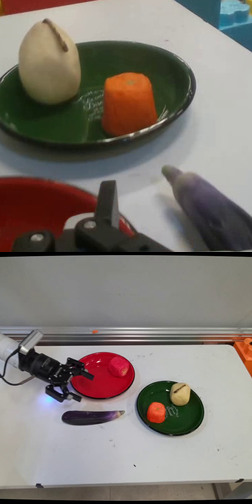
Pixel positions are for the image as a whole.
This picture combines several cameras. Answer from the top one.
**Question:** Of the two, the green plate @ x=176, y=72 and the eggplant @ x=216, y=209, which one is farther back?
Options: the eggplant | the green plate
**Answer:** the green plate

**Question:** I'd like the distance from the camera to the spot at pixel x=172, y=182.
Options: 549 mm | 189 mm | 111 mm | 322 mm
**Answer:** 322 mm

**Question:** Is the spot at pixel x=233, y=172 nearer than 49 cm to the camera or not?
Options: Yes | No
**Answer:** Yes

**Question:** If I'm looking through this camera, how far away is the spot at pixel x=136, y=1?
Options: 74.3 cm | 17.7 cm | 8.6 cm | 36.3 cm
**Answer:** 74.3 cm

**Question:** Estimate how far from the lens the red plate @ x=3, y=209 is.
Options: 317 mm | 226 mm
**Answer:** 317 mm

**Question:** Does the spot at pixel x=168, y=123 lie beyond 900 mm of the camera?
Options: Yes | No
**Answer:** No

